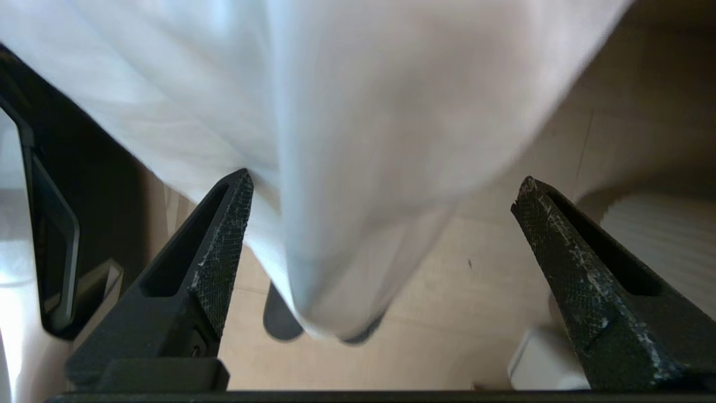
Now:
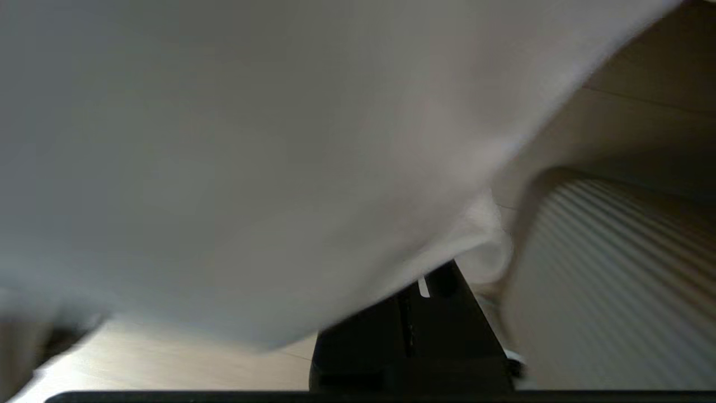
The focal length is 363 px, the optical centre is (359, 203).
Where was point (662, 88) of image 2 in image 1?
[683, 108]
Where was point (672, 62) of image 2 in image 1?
[687, 85]
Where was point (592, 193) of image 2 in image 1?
[646, 200]
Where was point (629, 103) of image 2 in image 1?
[653, 124]
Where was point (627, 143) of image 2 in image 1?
[658, 161]
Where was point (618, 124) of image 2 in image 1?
[647, 144]
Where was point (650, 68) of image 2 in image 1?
[668, 91]
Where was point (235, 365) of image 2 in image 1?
out of view
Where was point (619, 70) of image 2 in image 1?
[639, 95]
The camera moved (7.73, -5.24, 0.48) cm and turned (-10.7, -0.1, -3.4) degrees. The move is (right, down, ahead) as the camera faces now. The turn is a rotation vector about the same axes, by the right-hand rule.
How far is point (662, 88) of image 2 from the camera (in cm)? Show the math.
In image 1: (683, 108)
Lens distortion: small
Corrected for the turn = (683, 108) rotated by (10.7, 0.1, 3.4) degrees = (713, 52)
Parallax in x = 713 - 662 = 51 px
Pixels from centre = 713 - 359 = 354 px
Depth = (focal length × move right - pixels from centre × move ahead) / parallax = (363 × 7.73 - 354 × 0.48) / 51 = (2805.99 - 169.92) / 51 = 2636.07 / 51 = 51.7 cm
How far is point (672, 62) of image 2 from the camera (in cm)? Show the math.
In image 1: (687, 85)
Lens distortion: small
Corrected for the turn = (687, 85) rotated by (10.7, 0.1, 3.4) degrees = (723, 26)
Parallax in x = 723 - 672 = 51 px
Pixels from centre = 723 - 359 = 364 px
Depth = (focal length × move right - pixels from centre × move ahead) / parallax = (363 × 7.73 - 364 × 0.48) / 51 = (2805.99 - 174.72) / 51 = 2631.27 / 51 = 51.6 cm
